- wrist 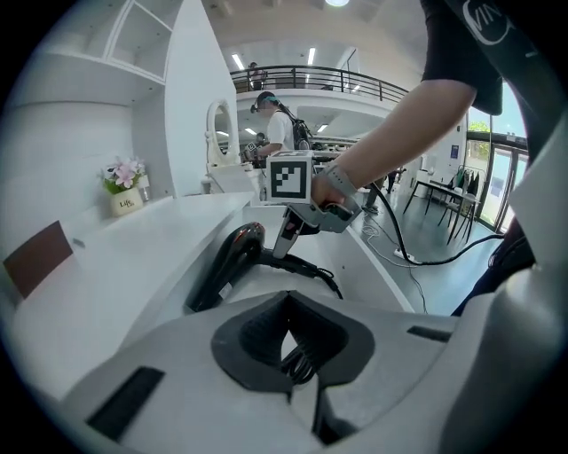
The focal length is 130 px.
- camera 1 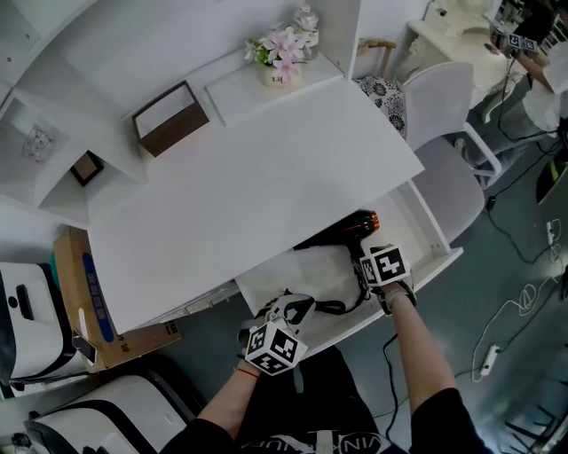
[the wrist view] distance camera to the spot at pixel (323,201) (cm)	21
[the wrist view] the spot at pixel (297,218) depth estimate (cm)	22
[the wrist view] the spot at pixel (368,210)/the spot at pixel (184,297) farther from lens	spot at pixel (368,210)
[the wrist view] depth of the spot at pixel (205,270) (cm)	24
